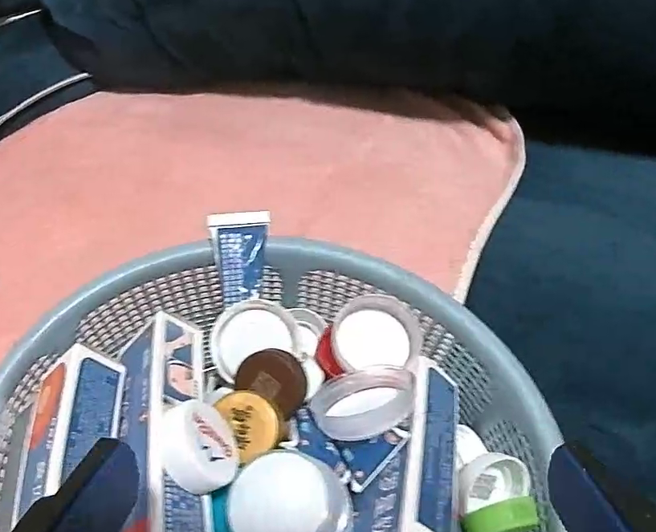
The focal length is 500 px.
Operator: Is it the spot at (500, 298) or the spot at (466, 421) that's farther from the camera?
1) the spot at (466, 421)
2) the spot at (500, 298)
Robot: 2
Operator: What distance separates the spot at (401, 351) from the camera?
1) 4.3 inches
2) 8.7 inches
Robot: 2
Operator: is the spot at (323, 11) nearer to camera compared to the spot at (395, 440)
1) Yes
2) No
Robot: 2
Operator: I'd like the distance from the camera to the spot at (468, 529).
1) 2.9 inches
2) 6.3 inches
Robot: 2
